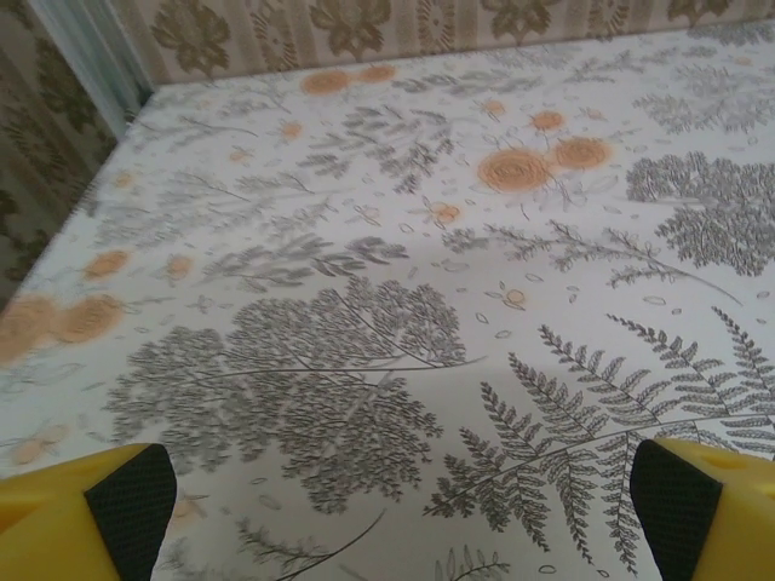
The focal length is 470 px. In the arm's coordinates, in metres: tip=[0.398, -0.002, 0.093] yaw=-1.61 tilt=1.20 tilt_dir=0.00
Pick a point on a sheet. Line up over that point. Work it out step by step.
Sheet: pixel (402, 299)
Where the gripper would land: (427, 561)
Offset right in the picture ≈ -0.005 m
Offset up in the picture ≈ 0.109 m
Picture right, in the arm's axes = (cos(yaw), sin(yaw)) = (cos(-1.61), sin(-1.61)) = (-0.039, -0.999)
Picture up, in the arm's axes = (-sin(yaw), cos(yaw)) = (0.999, -0.039)
Move = offset right * picture right + offset up * picture up = -0.005 * (-0.039, -0.999) + 0.109 * (0.999, -0.039) = (0.109, 0.001) m
New position = tip + move = (0.398, -0.002) + (0.109, 0.001) = (0.507, -0.001) m
Distance to move = sqrt(0.109^2 + 0.001^2) = 0.109 m
Lined up already (within 0.02 m)? 0.109 >= 0.02, so no
